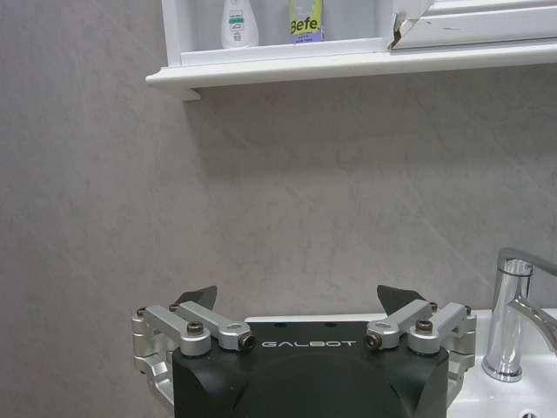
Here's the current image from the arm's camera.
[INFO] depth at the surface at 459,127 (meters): 0.360
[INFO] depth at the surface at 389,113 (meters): 0.361
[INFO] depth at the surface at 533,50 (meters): 0.266
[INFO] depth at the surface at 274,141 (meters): 0.373
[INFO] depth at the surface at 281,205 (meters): 0.385
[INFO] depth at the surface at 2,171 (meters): 0.462
